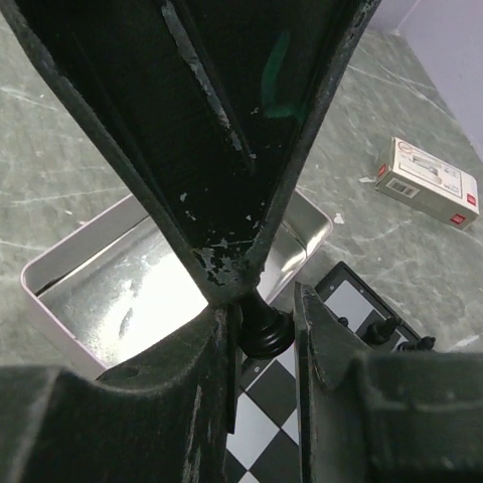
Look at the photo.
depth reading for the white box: 45 centimeters
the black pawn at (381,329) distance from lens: 34 centimeters
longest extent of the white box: 11 centimeters
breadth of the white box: 6 centimeters
